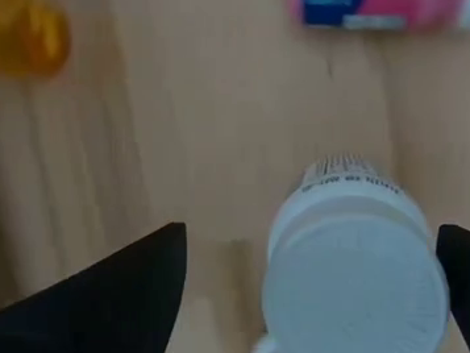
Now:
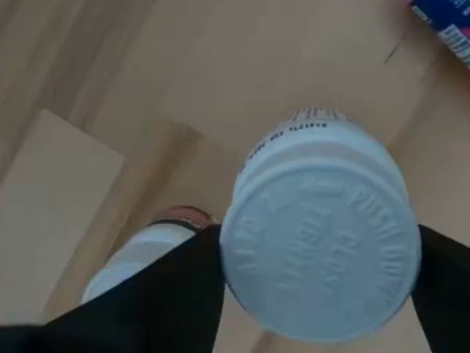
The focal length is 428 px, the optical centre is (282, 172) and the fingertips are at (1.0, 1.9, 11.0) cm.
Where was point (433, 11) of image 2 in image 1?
[324, 18]
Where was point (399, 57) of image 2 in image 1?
[338, 61]
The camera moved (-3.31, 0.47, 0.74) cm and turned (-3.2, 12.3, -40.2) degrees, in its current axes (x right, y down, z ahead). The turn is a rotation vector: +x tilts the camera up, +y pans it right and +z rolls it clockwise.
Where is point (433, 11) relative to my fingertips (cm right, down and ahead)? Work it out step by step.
Same point in image 1: (324, 18)
Lens distortion: small
With the camera's turn undone = (324, 18) rotated by (3.2, -12.3, 40.2) degrees = (337, 29)
Parallax in x = 337 - 433 = -96 px
Pixels from centre = 337 - 282 = 55 px
Depth = (focal length * move right - pixels from centre * move ahead) / parallax = (428 * (-3.31) - 55 * 0.74) / (-96) = (-1416.68 - 40.7) / (-96) = -1457.38 / (-96) = 15.2 cm
Right of the camera = (x - centre x) * depth / focal length = (433 - 282) * 15.2 / 428 = 5.4 cm
Down from the camera = (y - centre y) * depth / focal length = (11 - 172) * 15.2 / 428 = -5.7 cm
Offset = (right, down, depth) - fingertips = (5.4, -5.7, 15.2) - (1.0, 1.9, 11.0) = (4.4, -7.6, 4.2) cm
If I closed now, would that point be between the fingertips? no
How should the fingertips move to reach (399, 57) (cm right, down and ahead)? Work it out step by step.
Same point in image 1: (338, 61)
Lens distortion: small
With the camera's turn undone = (338, 61) rotated by (3.2, -12.3, 40.2) degrees = (319, 71)
Parallax in x = 319 - 399 = -80 px
Pixels from centre = 319 - 282 = 37 px
Depth = (focal length * move right - pixels from centre * move ahead) / parallax = (428 * (-3.31) - 37 * 0.74) / (-80) = (-1416.68 - 27.38) / (-80) = -1444.06 / (-80) = 18.1 cm
Right of the camera = (x - centre x) * depth / focal length = (399 - 282) * 18.1 / 428 = 4.9 cm
Down from the camera = (y - centre y) * depth / focal length = (57 - 172) * 18.1 / 428 = -4.9 cm
Offset = (right, down, depth) - fingertips = (4.9, -4.9, 18.1) - (1.0, 1.9, 11.0) = (3.9, -6.8, 7.1) cm
If I closed now, would that point be between the fingertips? no
